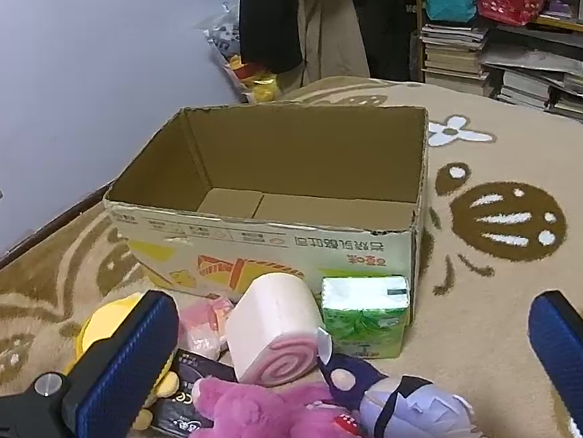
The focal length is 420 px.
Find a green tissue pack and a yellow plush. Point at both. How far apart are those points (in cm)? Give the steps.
Green tissue pack: at (364, 312), depth ≈ 24.4 cm
Yellow plush: at (110, 315), depth ≈ 25.6 cm
Difference across the image ≈ 18.8 cm
Depth difference = 25.6 - 24.4 = 1.2 cm
Distance = √(difference across the image² + depth difference²) = √(18.8² + 1.2²) = 18.8 cm
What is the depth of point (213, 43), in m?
1.23
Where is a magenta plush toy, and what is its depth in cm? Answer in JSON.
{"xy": [289, 434], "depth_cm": 20.5}
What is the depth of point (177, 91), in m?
1.27
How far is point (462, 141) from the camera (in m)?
0.51
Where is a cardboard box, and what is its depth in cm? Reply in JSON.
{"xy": [229, 196], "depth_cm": 44.4}
